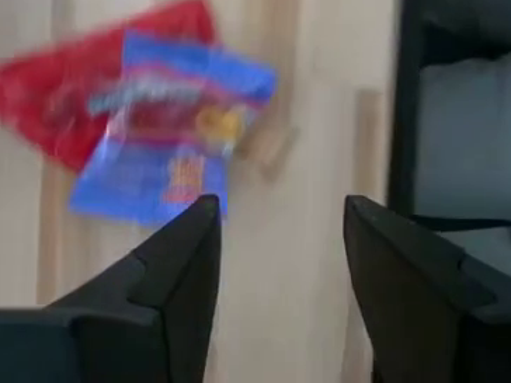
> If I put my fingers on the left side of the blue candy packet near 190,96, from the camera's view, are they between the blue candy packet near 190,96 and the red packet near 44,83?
Yes.
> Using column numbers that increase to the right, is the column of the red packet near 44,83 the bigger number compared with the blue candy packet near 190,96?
No.
